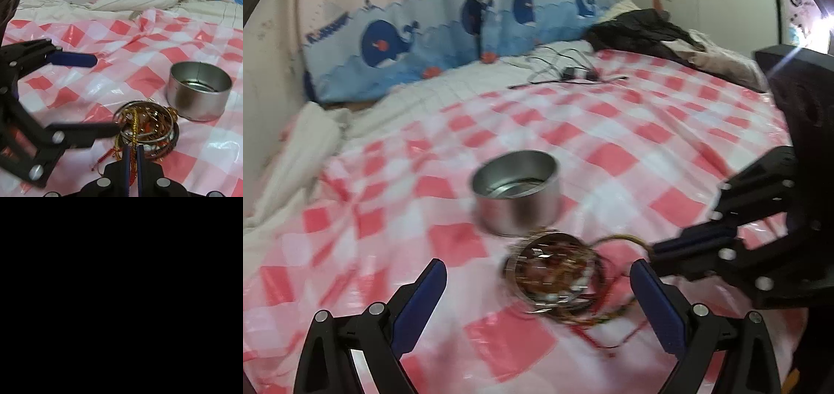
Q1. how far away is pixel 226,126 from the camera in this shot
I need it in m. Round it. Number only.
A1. 0.19

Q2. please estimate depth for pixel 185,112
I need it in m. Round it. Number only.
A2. 0.22

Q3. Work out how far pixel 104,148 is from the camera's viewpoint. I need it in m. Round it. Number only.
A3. 0.19

